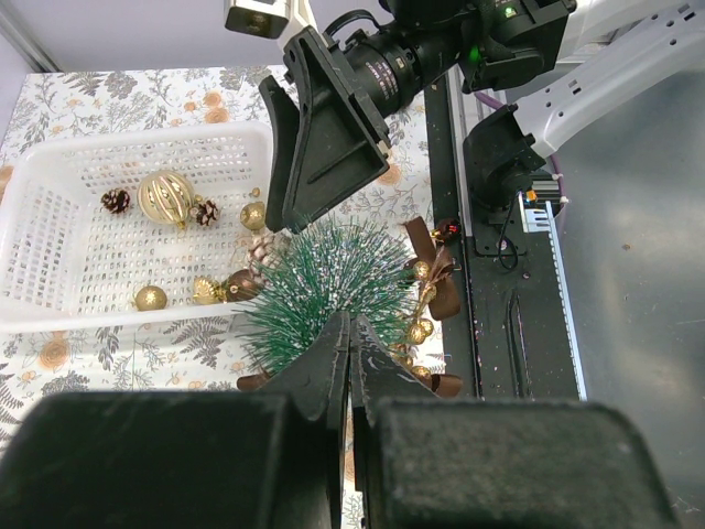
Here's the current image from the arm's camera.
1. From where this photo was taken, how far away is pixel [617, 348]?
549 millimeters
2. distance from camera to the gold ball at [165, 196]?
571 millimeters
3. Distance of pixel [537, 122] from the lens?
478 millimeters
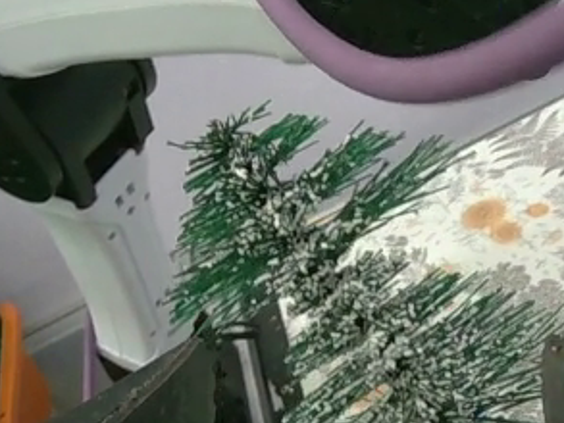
4. From where this photo was taken, how far away is pixel [16, 275]?
923 millimeters
5. distance from camera to pixel [509, 154]?
793 millimeters
6. Distance of pixel [12, 270] from the lens?
918 millimeters
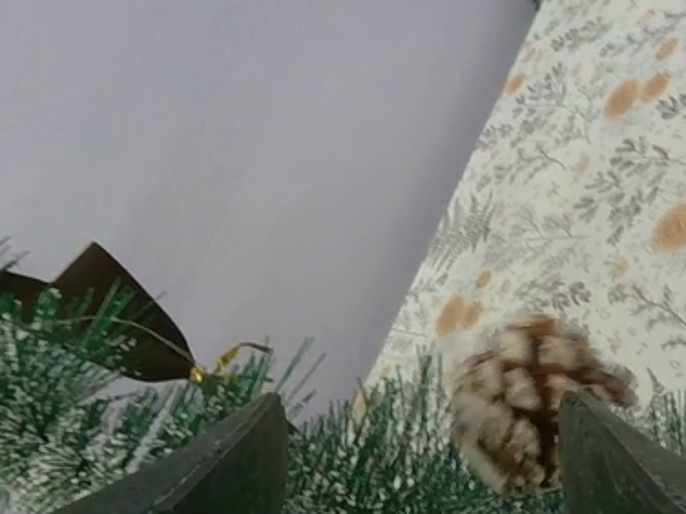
7. From where this photo was taken, how far away is pixel [606, 39]?
706 millimeters
8. distance from camera to pixel [53, 418]?
192 millimeters
9. Distance of pixel [243, 332] from the lens?
878 millimeters
